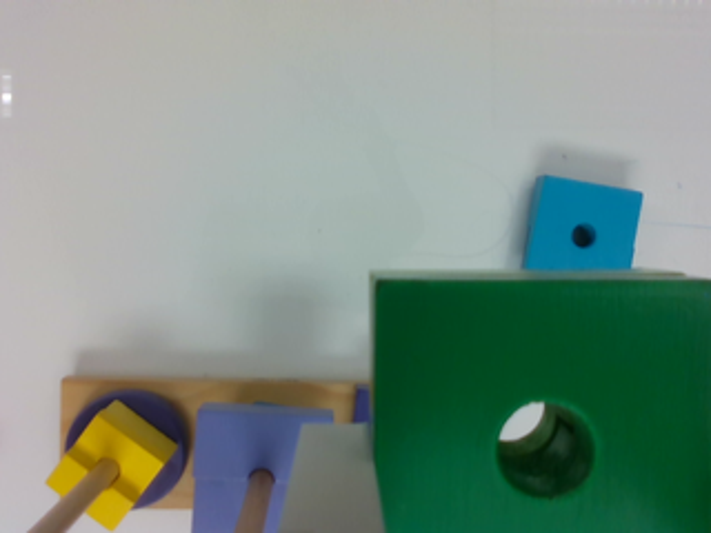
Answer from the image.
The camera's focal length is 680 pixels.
1. Could you estimate how far pixel 383,109 is from the camera in millimetres? Number only.
475
2. Report the depth value at pixel 276,280. Report lengths in millimetres. Number only.
474
3. Depth to pixel 32,101, please. Report lengths in millimetres. Number only.
466
4. What depth would a depth sensor at the camera report for pixel 443,263 in millimetres? Number only.
478
5. how far away is pixel 178,225 from the camera in this shot
Report lengths in millimetres. Number only.
471
6. Quick one: depth of pixel 201,345 in millimetres? Number only.
473
